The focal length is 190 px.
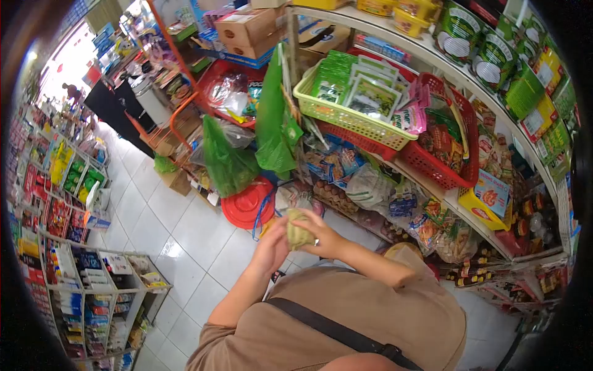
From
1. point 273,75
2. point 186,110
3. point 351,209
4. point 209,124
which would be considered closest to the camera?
point 273,75

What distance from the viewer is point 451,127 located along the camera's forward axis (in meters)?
0.470

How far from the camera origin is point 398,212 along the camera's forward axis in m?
0.768

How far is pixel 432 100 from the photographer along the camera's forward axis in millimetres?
501

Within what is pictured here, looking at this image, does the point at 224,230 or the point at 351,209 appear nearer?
the point at 351,209

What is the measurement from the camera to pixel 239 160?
0.877m

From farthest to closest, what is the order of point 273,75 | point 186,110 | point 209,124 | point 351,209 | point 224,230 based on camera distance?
point 224,230 → point 351,209 → point 186,110 → point 209,124 → point 273,75

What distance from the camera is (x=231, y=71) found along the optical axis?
0.881 meters

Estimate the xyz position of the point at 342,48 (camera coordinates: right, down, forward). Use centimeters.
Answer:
(18.9, -53.7, 64.7)

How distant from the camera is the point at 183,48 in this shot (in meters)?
1.094

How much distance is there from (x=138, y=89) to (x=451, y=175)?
1.034m

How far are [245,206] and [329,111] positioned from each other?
84.2 centimetres

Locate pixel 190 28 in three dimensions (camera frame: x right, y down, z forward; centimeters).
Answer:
(-63.0, -87.3, 72.5)

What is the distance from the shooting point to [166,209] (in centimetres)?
147.4

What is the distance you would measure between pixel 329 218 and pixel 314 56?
3.910ft

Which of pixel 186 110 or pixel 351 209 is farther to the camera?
pixel 351 209

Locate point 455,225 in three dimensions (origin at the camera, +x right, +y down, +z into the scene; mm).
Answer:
(866, 271, 745)

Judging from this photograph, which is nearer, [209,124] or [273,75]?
[273,75]

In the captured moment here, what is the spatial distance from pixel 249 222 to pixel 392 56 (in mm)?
1912

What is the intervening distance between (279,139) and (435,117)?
55.0cm

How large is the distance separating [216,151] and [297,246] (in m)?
0.567

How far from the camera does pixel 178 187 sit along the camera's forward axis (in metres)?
1.363

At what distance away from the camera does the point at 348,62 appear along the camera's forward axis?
1.531 feet
